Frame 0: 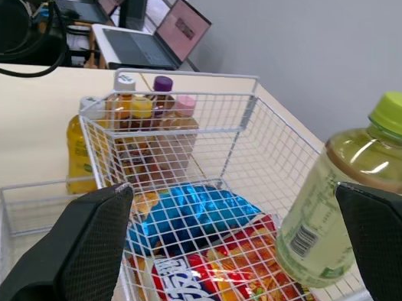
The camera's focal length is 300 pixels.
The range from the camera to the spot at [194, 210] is 34.7 cm.
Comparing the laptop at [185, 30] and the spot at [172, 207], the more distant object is the laptop at [185, 30].
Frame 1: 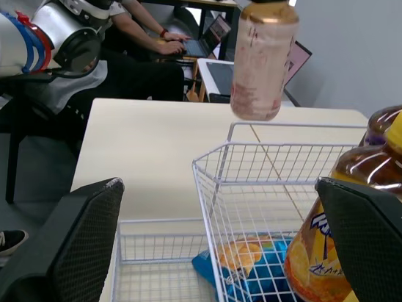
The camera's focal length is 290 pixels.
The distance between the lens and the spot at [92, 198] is 7.6 cm.
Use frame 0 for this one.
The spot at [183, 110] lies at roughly 42.8 cm from the camera.
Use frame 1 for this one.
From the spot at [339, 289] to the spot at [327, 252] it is 3.0 cm.
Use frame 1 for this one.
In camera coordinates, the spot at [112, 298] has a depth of 30.4 cm.
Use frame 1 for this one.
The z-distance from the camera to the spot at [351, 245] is 8.1 cm.
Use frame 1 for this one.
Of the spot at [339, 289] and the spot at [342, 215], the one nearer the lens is the spot at [342, 215].
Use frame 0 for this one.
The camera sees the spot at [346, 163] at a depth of 17.2 cm.
